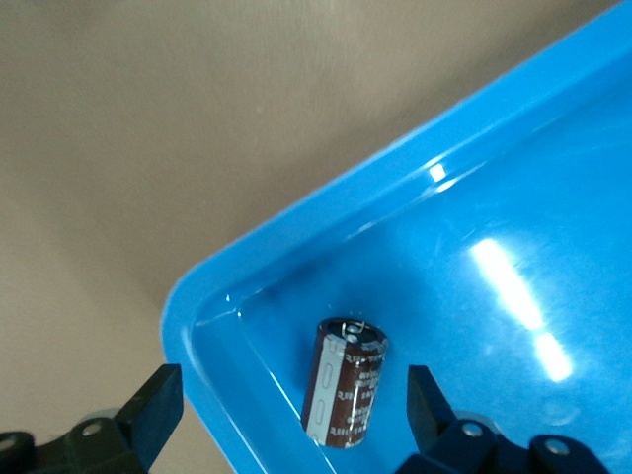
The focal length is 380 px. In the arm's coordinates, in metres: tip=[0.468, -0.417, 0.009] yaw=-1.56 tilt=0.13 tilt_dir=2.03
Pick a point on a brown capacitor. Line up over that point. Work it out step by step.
Brown capacitor: at (347, 382)
Where the gripper would land: (301, 367)
Offset right in the picture ≈ 0.023 m
Offset up in the picture ≈ 0.010 m, ignoring height (the point only appears below the landing spot because of the viewpoint)
Picture right, in the arm's axes = (cos(yaw), sin(yaw)) = (cos(-1.56), sin(-1.56)) = (0.011, -1.000)
Picture up, in the arm's axes = (-sin(yaw), cos(yaw)) = (1.000, 0.011)
Move = offset right × picture right + offset up × picture up = 0.023 × (0.011, -1.000) + 0.010 × (1.000, 0.011) = (0.010, -0.023) m
Goal = tip + move = (0.468, -0.417) + (0.010, -0.023) = (0.478, -0.440) m
Distance to move = √(0.010² + (-0.023)²) = 0.025 m
Already lined up (within 0.02 m)? 0.025 ≥ 0.02, so no
